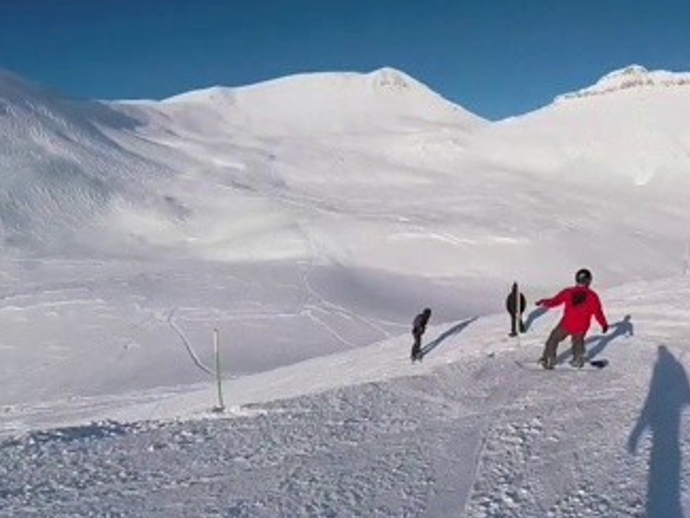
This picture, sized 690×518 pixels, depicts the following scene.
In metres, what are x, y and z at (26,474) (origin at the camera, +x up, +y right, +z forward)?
(-1.84, -2.67, 6.67)

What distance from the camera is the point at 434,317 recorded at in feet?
109

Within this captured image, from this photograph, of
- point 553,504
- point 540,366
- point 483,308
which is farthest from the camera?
point 483,308

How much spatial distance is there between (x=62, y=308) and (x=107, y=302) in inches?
67.2

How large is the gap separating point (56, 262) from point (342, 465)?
122 feet

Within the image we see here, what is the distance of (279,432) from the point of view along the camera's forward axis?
25.3ft

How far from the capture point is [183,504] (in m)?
5.86

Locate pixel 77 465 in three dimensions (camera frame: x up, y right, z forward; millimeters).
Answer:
(-1835, -2327, 6878)

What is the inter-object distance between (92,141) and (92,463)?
6413 centimetres

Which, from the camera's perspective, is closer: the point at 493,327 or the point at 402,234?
the point at 493,327

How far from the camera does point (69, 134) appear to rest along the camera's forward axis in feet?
217

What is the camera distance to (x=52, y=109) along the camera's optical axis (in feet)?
235

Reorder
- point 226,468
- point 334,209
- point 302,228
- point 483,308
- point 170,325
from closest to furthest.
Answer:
point 226,468
point 170,325
point 483,308
point 302,228
point 334,209

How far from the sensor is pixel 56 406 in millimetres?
19267

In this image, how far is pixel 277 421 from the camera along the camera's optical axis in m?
8.17

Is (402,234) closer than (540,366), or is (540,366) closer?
(540,366)

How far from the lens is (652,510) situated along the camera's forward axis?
5.18 meters

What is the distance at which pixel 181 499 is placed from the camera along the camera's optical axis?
5954mm

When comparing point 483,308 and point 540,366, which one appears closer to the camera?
point 540,366

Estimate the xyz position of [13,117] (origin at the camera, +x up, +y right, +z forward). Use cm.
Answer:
(1131, -2625, 6397)

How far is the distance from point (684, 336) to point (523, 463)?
732 centimetres

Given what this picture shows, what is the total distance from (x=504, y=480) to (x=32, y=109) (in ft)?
229

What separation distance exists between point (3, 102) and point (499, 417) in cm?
6764
